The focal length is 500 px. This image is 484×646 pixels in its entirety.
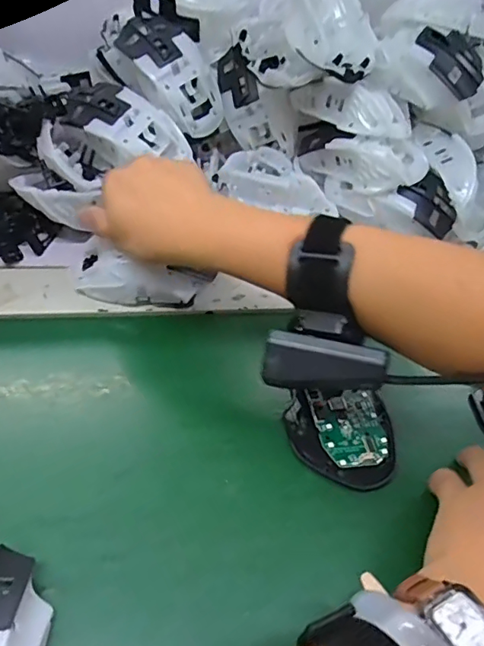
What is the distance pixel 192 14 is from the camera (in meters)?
0.45

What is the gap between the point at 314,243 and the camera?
0.895 feet

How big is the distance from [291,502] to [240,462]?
0.128 ft

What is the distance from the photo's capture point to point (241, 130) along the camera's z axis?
1.546 ft

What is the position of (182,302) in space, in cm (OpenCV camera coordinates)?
(-4.6, -1.5, 38.5)

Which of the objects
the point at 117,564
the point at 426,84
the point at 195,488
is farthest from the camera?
the point at 426,84

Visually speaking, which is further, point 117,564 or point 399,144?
point 399,144

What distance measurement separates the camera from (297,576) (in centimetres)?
27.2

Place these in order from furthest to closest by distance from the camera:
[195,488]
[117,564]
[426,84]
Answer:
1. [426,84]
2. [195,488]
3. [117,564]

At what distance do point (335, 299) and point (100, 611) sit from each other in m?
0.20

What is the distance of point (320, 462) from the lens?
1.037 feet

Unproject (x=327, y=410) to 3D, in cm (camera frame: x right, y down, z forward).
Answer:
(5.7, 5.9, 33.5)

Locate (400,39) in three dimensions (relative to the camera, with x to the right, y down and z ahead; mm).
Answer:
(134, -239, 424)

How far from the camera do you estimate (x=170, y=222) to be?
0.30 metres

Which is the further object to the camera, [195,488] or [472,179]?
[472,179]

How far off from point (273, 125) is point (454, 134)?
0.16 m

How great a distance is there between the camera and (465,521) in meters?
0.24

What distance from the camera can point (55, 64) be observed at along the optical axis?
514mm

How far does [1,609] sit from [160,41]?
418mm

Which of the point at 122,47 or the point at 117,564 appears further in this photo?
the point at 122,47

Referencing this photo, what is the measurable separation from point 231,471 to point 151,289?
0.15 metres

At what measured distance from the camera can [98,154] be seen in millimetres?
424

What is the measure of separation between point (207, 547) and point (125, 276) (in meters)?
0.19
